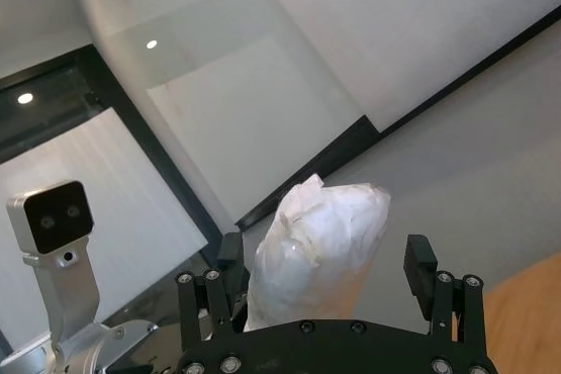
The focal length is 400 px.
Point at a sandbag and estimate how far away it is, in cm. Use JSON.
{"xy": [319, 240], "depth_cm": 14.0}
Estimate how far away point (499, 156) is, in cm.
56.6
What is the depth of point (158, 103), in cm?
194.8
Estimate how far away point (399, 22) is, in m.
0.555
